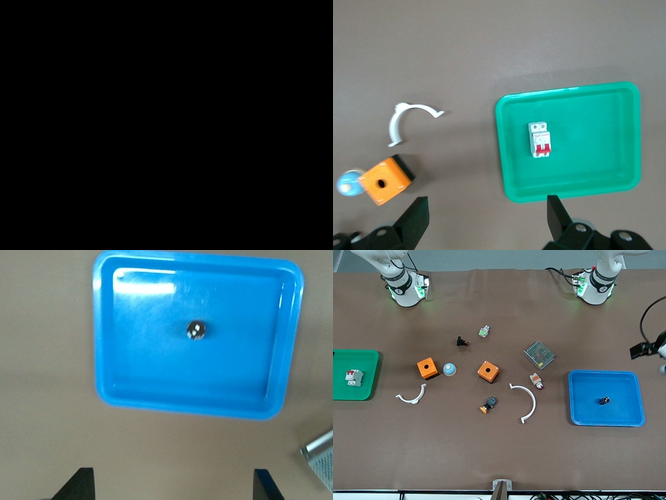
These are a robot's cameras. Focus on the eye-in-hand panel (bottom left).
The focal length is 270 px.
Q1. Compute the distance along the gripper's forward axis from the finger tips to the tray at pixel (105, 351). Reply in plain English.
A1. In the pointing direction, the distance still to close between the jaws and the tray at pixel (105, 351) is 31.6 centimeters.

Q2. Could you tell me the side and height adjustment to line the gripper up with the tray at pixel (105, 351)? Reply in plain English.
A2. The gripper is lined up with the tray at pixel (105, 351) once it moves 13.8 centimeters to the left and 8.7 centimeters up.

